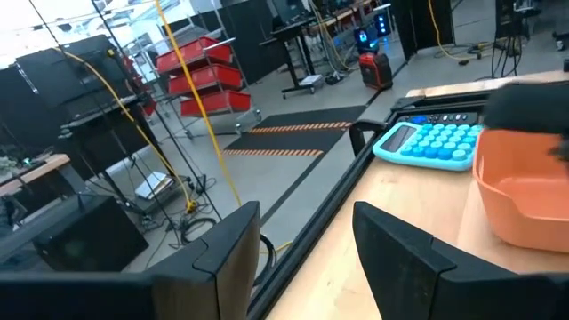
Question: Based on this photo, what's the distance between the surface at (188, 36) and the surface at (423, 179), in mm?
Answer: about 3631mm

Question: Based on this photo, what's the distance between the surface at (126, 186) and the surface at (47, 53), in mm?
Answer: about 1369mm

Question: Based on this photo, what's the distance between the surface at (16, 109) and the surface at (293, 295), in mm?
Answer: about 3284mm

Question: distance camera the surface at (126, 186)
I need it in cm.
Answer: about 294.5cm

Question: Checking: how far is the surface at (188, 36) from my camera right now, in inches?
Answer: about 134.7in

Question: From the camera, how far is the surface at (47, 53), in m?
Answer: about 2.034m

